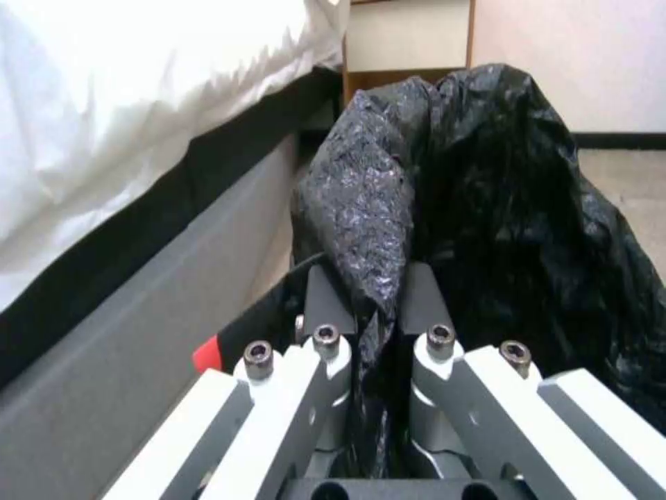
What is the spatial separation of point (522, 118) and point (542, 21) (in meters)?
1.31

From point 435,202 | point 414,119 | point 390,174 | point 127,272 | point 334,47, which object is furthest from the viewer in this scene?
point 334,47

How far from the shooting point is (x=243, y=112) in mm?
726

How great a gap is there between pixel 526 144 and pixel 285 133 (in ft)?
2.75

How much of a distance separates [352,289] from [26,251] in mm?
367

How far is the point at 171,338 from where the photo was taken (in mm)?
554

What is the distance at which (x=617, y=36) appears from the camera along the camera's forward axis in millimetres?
1122

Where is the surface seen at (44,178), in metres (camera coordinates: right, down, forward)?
(-0.279, -0.055, 0.326)

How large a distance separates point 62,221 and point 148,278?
0.16 metres

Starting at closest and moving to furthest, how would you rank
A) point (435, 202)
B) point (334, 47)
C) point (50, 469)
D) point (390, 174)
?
point (390, 174), point (435, 202), point (50, 469), point (334, 47)

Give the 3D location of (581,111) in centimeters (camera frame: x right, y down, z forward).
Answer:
(90.3, -39.1, 122.9)

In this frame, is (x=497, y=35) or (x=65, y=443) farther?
(x=497, y=35)

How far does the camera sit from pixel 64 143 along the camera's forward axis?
337 millimetres

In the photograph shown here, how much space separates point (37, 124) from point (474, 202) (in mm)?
378

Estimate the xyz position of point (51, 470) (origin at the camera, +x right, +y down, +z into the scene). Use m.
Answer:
(-0.336, 0.193, 0.403)

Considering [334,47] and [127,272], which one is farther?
[334,47]

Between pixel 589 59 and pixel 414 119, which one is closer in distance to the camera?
pixel 414 119

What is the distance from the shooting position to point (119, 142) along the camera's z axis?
394mm

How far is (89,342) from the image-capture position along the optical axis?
42.3cm

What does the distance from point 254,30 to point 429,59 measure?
23.44 inches

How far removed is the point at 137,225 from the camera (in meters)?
0.49

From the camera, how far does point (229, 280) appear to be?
0.69 metres

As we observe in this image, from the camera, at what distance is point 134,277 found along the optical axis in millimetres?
497
